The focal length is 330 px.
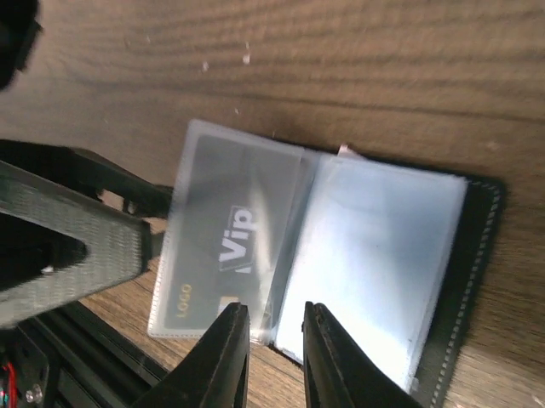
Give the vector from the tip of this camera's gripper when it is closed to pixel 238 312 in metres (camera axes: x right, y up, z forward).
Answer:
(-0.010, 0.006, -0.009)

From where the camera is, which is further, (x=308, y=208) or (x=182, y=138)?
(x=182, y=138)

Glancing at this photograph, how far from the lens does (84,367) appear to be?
0.870ft

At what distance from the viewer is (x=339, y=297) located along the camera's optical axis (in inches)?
5.68

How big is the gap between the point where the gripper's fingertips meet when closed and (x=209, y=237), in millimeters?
51

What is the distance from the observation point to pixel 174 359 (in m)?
0.21

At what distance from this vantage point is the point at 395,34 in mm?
146

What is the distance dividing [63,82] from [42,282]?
0.29 m

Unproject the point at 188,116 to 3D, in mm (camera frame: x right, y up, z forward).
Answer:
(-53, 56, 215)

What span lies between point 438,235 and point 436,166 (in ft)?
0.10

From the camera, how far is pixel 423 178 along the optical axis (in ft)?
0.41

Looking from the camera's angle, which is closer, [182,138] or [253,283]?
[253,283]

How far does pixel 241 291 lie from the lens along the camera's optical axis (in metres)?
0.15

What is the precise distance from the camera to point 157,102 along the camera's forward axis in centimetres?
23.3

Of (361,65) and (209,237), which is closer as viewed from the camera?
(209,237)

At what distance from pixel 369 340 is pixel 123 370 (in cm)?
19.8

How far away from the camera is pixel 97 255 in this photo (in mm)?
91

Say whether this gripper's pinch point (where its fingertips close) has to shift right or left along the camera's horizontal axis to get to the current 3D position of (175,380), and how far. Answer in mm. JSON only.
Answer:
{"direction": "left", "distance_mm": 18}

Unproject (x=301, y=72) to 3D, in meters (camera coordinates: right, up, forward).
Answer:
(0.016, 0.068, 0.171)

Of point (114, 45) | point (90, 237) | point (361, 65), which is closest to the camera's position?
point (90, 237)

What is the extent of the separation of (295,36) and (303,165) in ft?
0.24

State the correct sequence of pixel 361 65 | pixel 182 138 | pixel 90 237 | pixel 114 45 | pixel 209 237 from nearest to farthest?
pixel 90 237
pixel 209 237
pixel 361 65
pixel 182 138
pixel 114 45

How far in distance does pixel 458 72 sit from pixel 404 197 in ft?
0.18

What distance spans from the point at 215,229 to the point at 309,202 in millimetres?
46

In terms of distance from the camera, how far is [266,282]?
0.16 meters

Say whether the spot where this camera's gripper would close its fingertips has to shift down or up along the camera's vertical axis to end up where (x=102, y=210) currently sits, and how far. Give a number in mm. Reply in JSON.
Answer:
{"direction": "up", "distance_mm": 33}

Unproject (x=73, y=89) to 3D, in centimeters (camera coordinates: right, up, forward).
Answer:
(-17.9, 10.4, 29.9)
